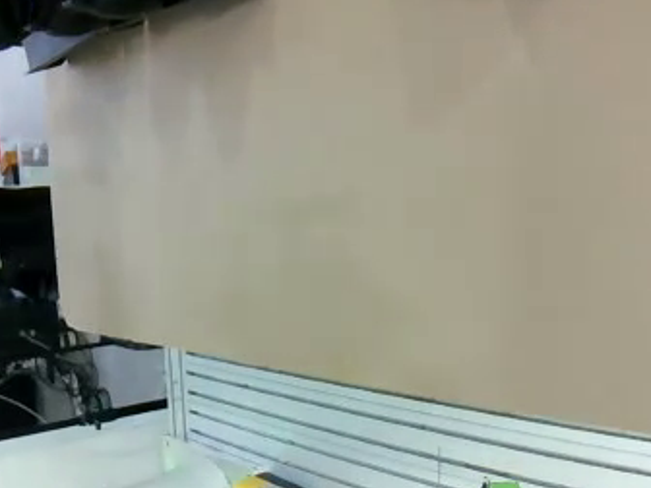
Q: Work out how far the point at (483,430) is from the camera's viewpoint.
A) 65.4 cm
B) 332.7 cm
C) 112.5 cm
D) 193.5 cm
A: A) 65.4 cm
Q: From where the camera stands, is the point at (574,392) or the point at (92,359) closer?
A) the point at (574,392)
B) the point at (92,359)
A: A) the point at (574,392)
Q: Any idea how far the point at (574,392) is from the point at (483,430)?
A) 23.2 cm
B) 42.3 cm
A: A) 23.2 cm
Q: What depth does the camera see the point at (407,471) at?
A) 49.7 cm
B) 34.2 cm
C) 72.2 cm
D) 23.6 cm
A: C) 72.2 cm
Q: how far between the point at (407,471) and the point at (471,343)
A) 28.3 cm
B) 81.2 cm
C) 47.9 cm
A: A) 28.3 cm
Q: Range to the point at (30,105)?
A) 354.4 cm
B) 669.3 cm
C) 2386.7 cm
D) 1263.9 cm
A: A) 354.4 cm
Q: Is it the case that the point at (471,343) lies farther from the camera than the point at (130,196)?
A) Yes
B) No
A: B) No
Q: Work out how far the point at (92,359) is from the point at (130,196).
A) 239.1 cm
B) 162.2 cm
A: A) 239.1 cm
